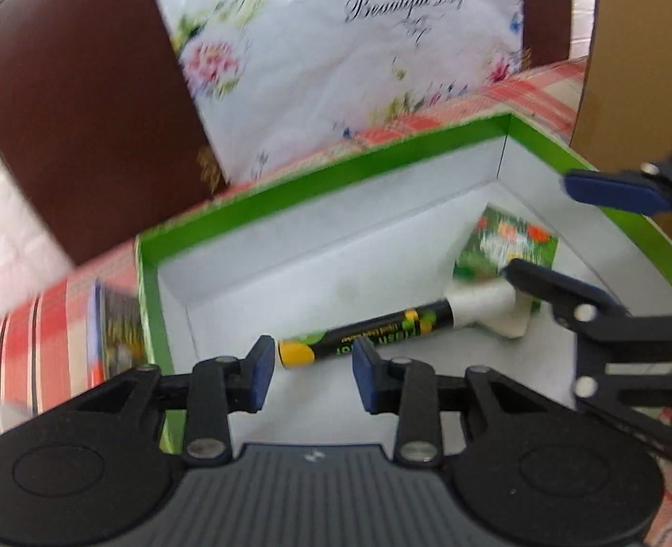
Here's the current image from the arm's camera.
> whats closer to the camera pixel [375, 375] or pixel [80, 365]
pixel [375, 375]
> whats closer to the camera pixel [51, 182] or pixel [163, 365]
pixel [163, 365]
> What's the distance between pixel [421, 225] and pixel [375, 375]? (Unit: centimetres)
16.7
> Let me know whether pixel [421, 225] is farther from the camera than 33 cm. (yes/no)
No
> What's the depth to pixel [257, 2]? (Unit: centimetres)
22.1
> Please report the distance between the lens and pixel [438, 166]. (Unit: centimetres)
24.0
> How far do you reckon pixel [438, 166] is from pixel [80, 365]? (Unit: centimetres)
29.6
